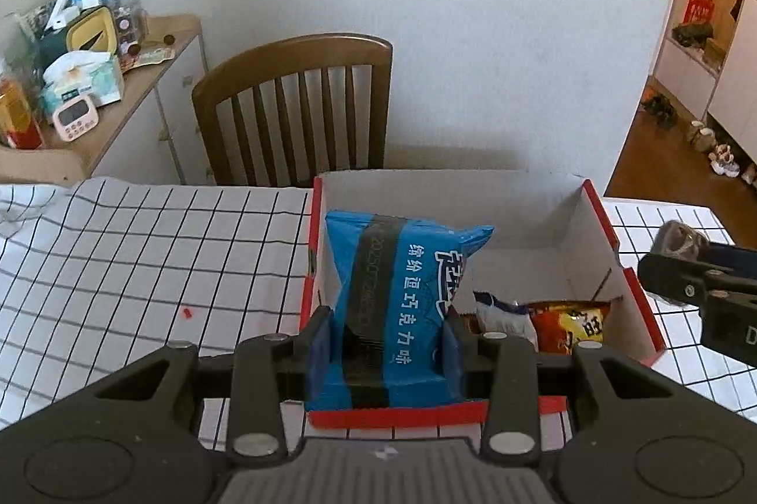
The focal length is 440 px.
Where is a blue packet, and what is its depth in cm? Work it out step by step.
Pixel: (400, 269)
Opposite edges: (390, 406), (410, 219)
Apparent size = sqrt((410 - 390)^2 + (406 - 219)^2) = 188 px
Actual size: about 6.3 cm
Distance = focal length * actual size / apparent size = 440 * 6.3 / 188 = 14.7 cm
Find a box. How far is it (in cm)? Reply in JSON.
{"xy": [552, 245], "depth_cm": 48.4}
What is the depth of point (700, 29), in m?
2.13
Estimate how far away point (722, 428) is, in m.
0.05
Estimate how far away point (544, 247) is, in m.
0.49
